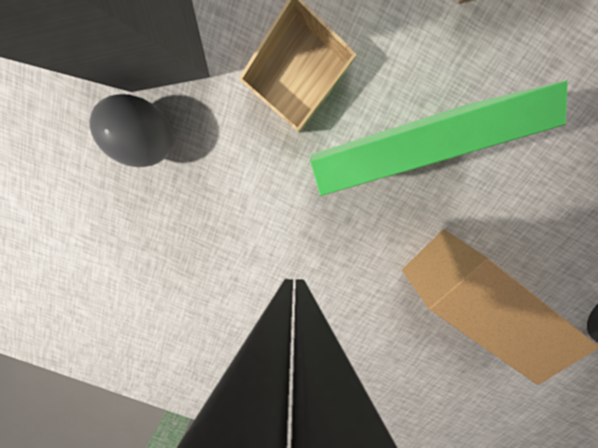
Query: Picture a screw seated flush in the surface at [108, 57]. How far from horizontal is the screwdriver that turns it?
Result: About 0°.
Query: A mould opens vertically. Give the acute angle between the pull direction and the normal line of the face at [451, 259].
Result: About 90°.
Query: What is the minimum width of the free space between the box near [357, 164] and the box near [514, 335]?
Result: About 87 mm.
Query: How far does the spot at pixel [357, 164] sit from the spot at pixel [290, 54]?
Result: About 124 mm.
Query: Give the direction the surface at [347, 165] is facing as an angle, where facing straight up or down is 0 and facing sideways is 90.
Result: About 0°.
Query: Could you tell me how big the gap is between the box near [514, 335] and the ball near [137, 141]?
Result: About 256 mm.
